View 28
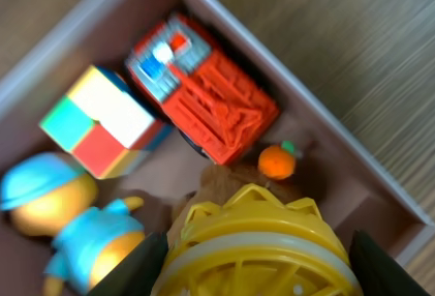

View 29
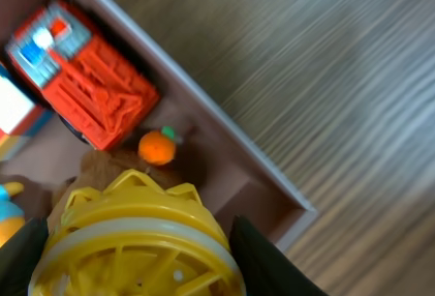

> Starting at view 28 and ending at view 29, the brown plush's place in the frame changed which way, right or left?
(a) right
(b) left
(b) left
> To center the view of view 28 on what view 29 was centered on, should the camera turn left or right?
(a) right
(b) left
(a) right
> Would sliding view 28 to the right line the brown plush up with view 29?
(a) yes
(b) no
(b) no
